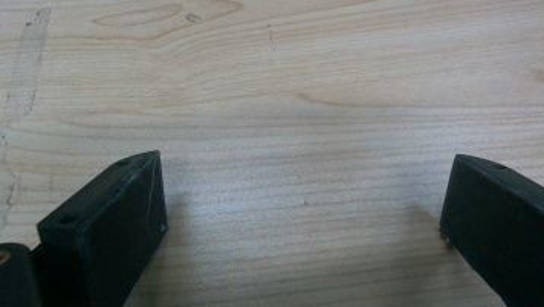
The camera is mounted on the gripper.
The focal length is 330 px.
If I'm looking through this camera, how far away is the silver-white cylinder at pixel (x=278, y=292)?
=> I can't tell, because I don't see any silver-white cylinder.
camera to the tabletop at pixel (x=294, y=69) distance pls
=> Around 12.6 centimeters.
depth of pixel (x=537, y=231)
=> The camera is 6.1 centimeters from pixel (x=537, y=231).
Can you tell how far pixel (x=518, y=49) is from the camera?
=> Roughly 13.0 centimeters.
